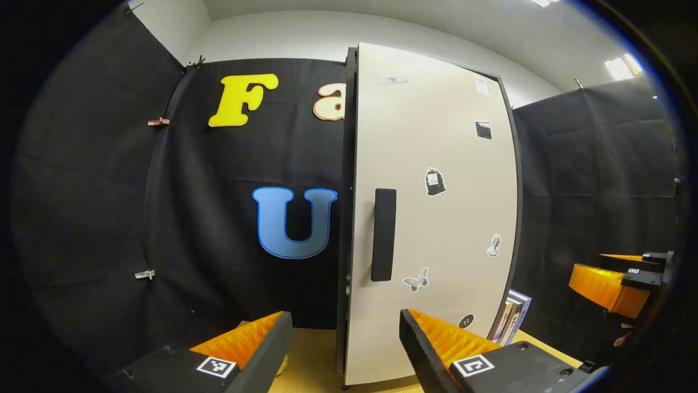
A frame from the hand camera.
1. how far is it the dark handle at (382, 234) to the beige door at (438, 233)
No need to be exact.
102 millimeters
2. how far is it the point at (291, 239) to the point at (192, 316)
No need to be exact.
676 millimeters
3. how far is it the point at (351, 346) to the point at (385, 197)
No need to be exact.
286 millimeters
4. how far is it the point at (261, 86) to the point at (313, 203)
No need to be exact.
661 millimeters
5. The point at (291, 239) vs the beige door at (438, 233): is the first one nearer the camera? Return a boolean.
False
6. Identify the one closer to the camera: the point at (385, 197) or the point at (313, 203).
The point at (385, 197)
